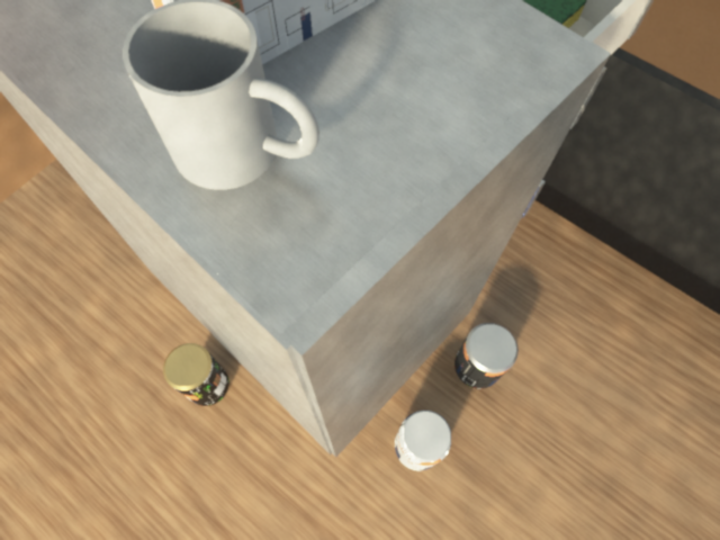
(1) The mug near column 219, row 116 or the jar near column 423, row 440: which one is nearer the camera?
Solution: the mug
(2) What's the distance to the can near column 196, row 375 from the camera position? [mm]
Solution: 737 mm
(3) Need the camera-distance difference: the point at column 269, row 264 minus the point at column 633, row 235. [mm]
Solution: -699 mm
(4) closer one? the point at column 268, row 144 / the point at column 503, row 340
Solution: the point at column 268, row 144
